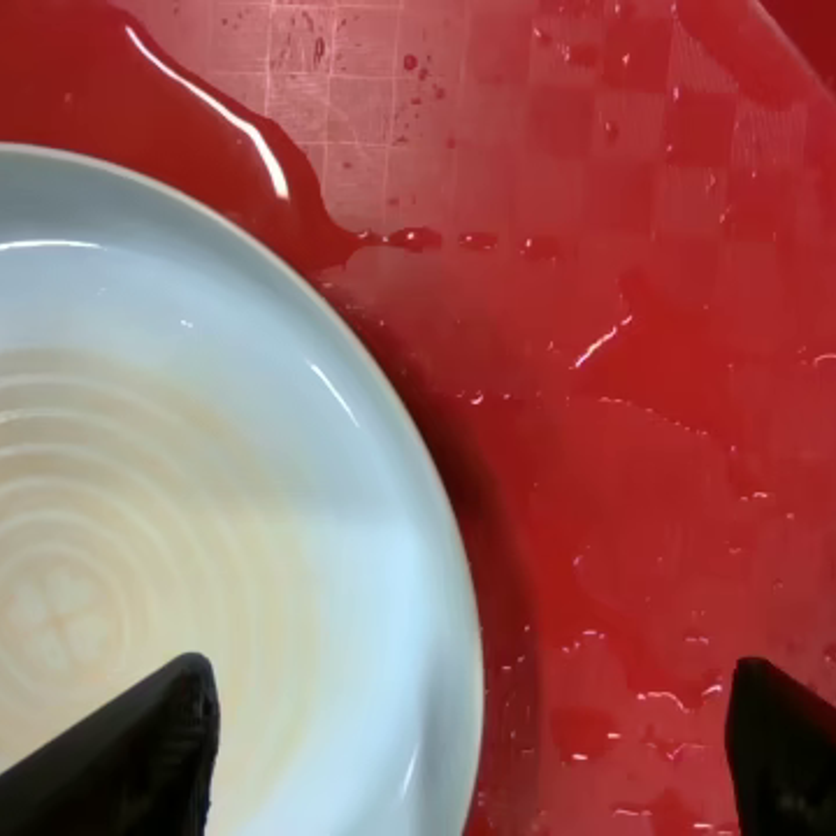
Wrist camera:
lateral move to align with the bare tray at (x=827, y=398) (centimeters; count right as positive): 6.4
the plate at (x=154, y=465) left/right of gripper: left
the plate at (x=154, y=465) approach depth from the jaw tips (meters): 0.063
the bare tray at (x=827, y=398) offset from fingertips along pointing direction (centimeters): 5.4
